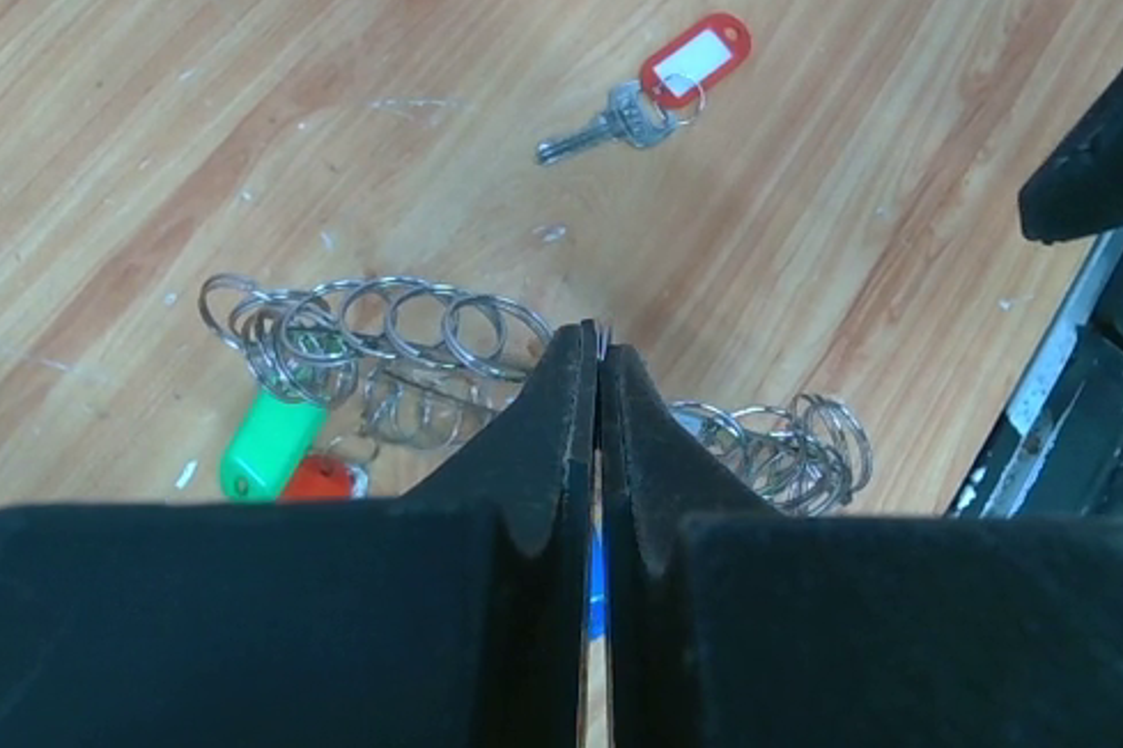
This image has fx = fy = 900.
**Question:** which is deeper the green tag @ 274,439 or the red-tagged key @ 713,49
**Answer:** the red-tagged key

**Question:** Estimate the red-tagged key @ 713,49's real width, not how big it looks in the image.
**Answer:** 2.1 cm

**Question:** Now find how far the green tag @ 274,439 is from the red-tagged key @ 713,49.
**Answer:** 20.1 cm

